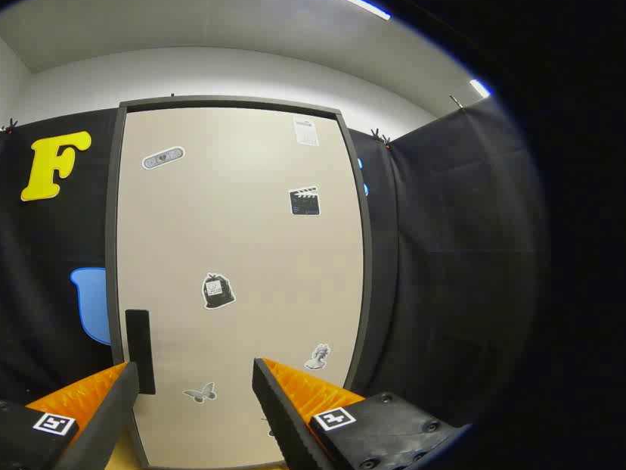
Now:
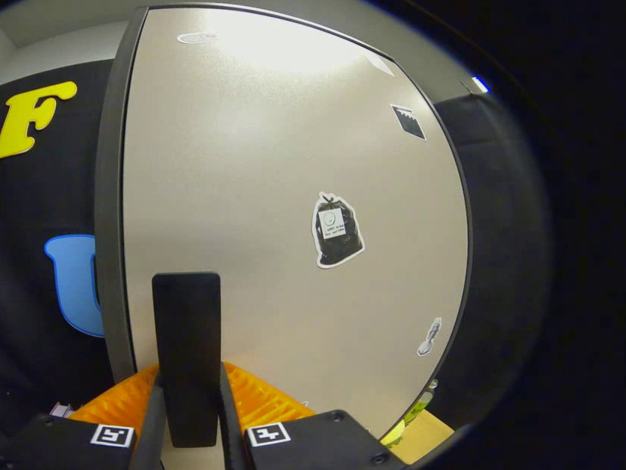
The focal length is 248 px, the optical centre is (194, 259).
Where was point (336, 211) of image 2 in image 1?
[220, 282]
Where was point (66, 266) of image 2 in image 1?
[88, 291]
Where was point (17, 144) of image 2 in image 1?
[45, 190]
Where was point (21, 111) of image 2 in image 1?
[45, 158]
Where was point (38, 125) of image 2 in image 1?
[62, 173]
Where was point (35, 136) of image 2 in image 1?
[59, 183]
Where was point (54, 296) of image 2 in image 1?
[76, 314]
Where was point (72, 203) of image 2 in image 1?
[92, 243]
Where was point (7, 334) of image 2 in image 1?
[34, 340]
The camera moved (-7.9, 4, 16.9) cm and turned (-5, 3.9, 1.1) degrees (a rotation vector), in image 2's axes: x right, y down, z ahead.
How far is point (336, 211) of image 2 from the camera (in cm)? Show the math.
In image 1: (220, 282)
Lens distortion: too large to triangulate
Depth ≈ 13.5 cm
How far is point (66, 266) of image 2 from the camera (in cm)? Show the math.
In image 1: (88, 291)
Lens distortion: too large to triangulate
Depth ≈ 50.6 cm
